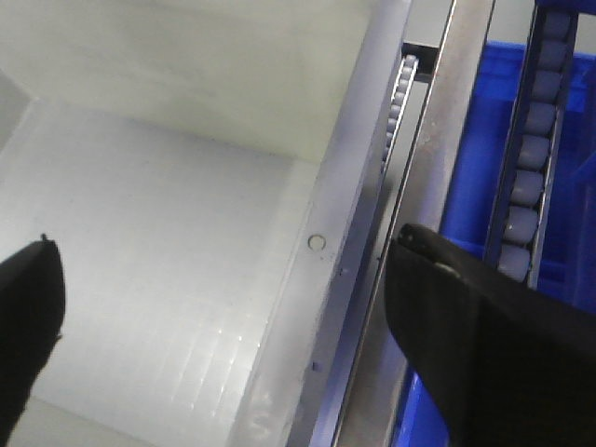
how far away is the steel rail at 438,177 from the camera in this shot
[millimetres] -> I'd say 349 millimetres.
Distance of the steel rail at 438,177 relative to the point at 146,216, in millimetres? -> Estimated: 251 millimetres.
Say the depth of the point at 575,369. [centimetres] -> It's roughly 6.2 centimetres from the lens.
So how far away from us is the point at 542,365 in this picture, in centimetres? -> Roughly 6.8 centimetres from the viewpoint.
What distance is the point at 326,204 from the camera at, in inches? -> It's about 6.9 inches away.
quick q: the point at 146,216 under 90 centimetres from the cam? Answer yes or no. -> Yes
